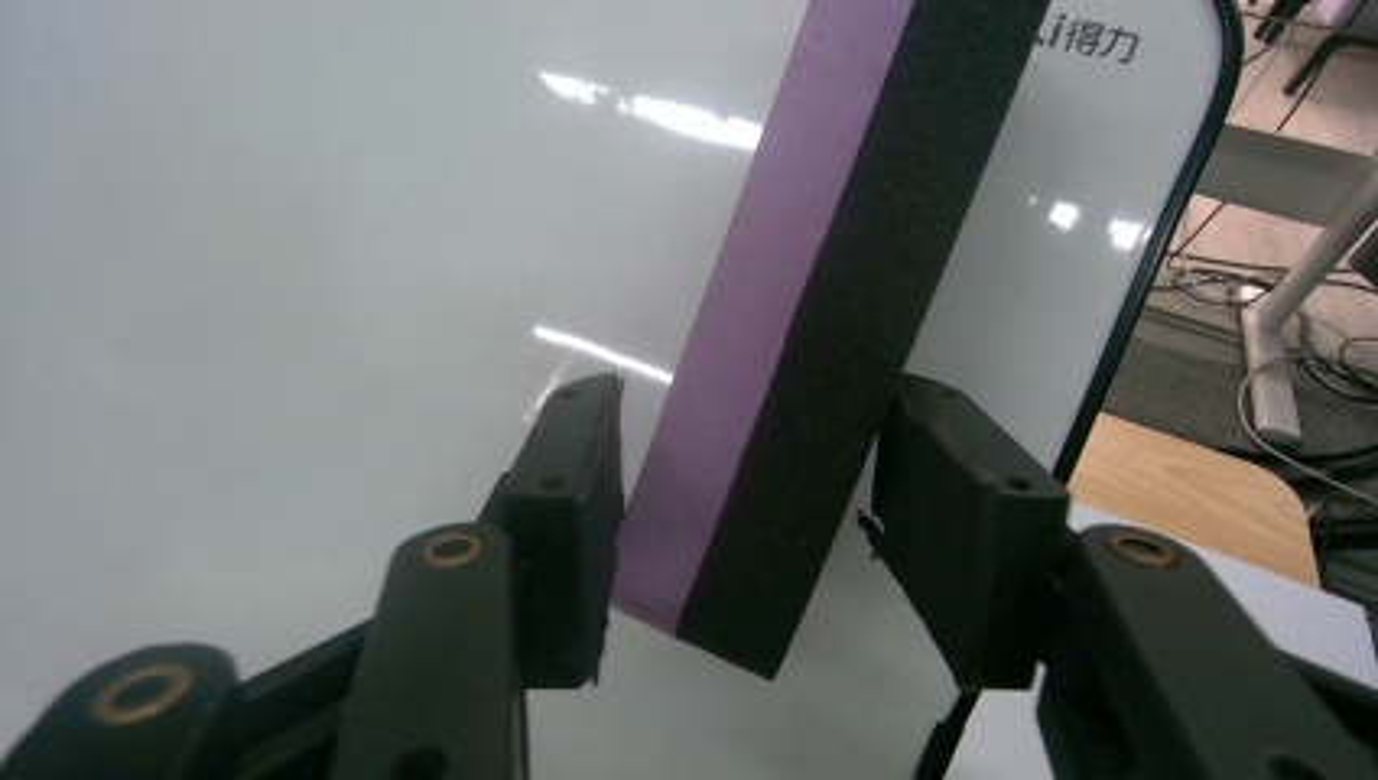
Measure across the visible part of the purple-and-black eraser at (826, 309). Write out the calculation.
Real size: about 2.6 cm
Opposite edges: (716, 268), (911, 342)
Size in the image = sqrt((911 - 716)^2 + (342 - 268)^2) = 209 px
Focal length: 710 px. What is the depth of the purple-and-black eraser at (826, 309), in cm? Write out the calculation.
Distance from the camera = focal length * real size / size in the image = 710 * 2.6 / 209 = 8.8 cm
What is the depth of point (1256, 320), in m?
1.45
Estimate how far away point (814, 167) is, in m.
0.09
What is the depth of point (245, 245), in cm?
17.8
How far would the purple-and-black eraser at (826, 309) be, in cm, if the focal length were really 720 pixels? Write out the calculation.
Distance from the camera = focal length * real size / size in the image = 720 * 2.6 / 209 = 9.0 cm
